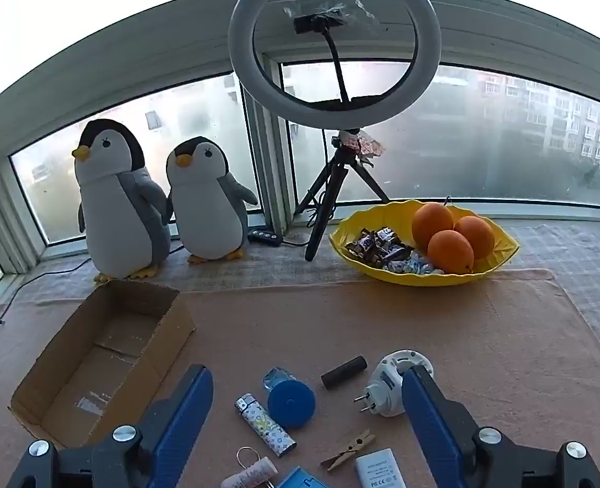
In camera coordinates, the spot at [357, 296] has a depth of 17.8 inches.
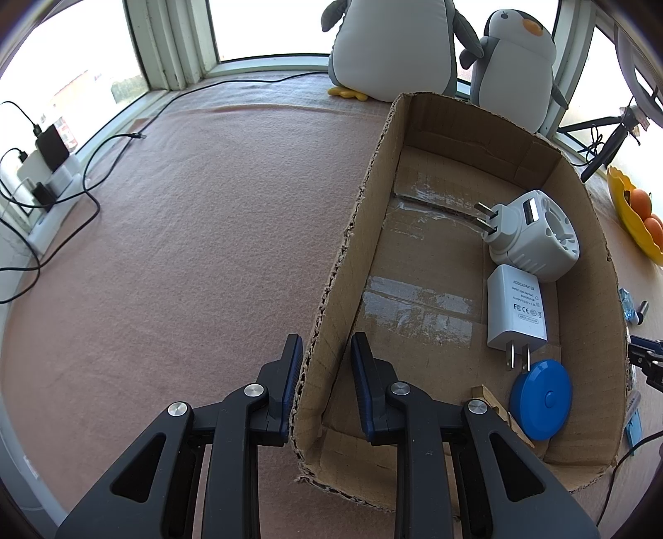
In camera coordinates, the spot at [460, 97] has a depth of 12.1 inches.
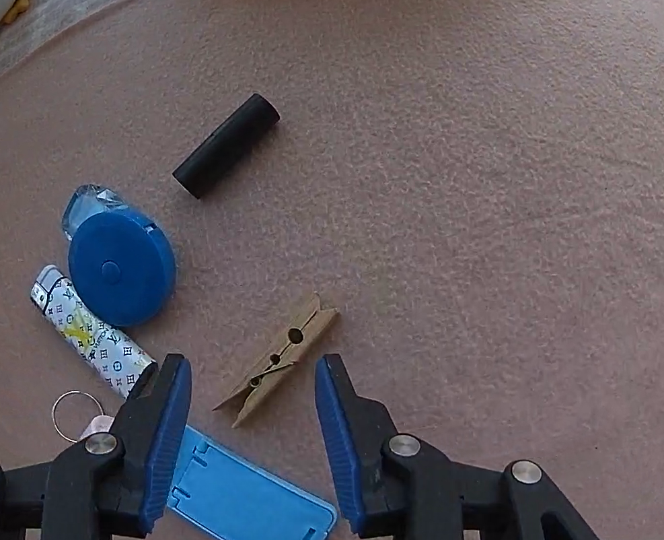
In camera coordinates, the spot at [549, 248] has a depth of 6.0 inches.
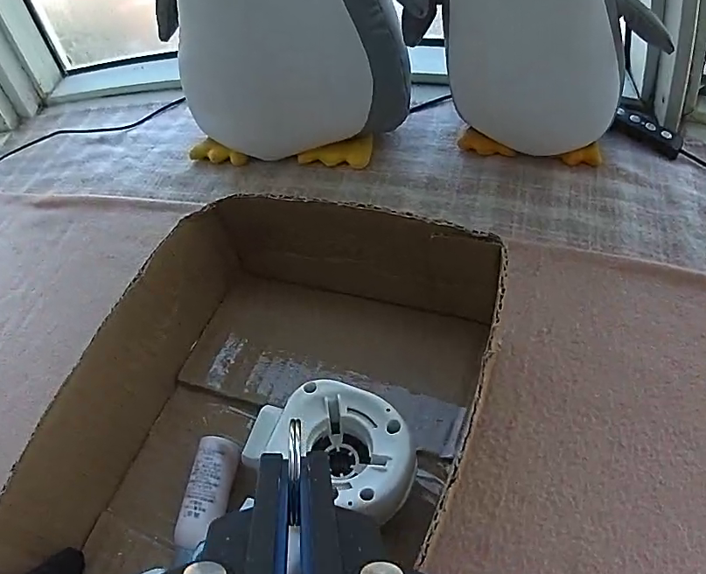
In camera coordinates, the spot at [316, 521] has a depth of 3.6 inches.
